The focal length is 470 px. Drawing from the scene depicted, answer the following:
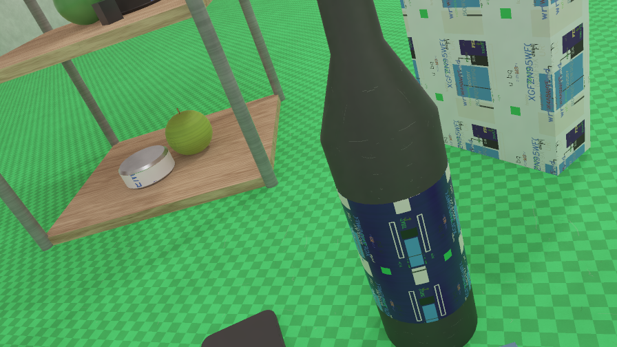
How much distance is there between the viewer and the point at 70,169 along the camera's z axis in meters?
0.972

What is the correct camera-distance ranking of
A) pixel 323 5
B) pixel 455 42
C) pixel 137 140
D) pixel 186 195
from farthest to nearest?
1. pixel 137 140
2. pixel 186 195
3. pixel 455 42
4. pixel 323 5

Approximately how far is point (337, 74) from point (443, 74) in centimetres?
31.2

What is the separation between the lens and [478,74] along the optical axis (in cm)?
49.7

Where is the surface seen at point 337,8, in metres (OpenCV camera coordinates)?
(0.015, -0.087, 0.247)

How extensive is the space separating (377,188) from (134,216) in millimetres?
503

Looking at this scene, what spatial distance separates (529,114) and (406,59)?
0.458 metres

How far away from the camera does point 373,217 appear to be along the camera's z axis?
0.293m

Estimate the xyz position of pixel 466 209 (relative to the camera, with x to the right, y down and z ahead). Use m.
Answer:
(0.164, 0.038, 0.485)

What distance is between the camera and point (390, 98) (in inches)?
10.28

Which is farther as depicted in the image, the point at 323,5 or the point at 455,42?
the point at 455,42

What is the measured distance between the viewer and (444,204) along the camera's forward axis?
0.973 ft

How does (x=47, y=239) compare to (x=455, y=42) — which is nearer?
(x=455, y=42)

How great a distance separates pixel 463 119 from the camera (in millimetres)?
552

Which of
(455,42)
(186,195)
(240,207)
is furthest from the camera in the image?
(186,195)

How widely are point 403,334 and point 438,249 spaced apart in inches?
3.39

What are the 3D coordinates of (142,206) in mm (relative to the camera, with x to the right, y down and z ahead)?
(-245, 48, 690)

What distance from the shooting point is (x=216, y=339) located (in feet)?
1.413

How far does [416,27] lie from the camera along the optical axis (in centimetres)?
53.4

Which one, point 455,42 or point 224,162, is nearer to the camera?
point 455,42

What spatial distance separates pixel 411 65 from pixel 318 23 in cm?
57.6

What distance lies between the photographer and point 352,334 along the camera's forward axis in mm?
398

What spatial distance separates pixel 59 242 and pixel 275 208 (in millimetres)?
355
